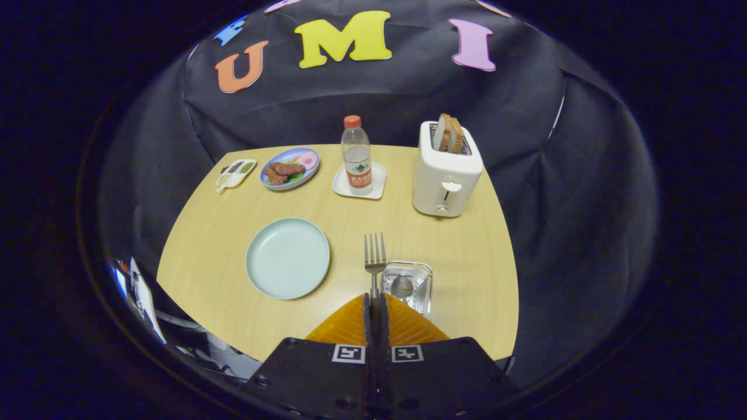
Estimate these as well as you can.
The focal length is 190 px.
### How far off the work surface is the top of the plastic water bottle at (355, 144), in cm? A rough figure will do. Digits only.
23

